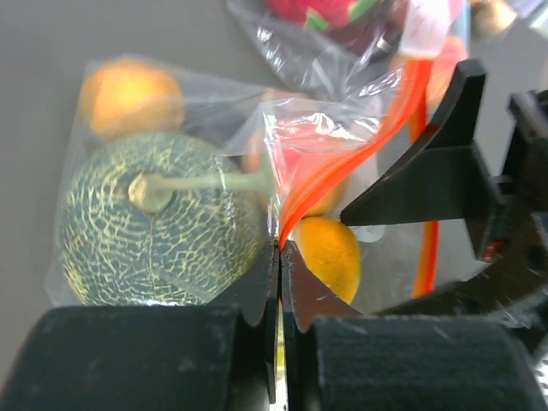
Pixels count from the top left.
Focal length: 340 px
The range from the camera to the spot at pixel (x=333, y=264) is 0.20 m.
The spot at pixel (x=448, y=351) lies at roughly 0.03 m from the camera.
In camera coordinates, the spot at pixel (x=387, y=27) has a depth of 0.31 m.
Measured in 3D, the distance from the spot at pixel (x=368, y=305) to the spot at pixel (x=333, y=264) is 0.14 m.
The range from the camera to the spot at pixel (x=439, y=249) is 0.35 m.
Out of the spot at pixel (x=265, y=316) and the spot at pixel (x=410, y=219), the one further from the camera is the spot at pixel (x=410, y=219).
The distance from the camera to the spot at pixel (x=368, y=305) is 0.32 m.
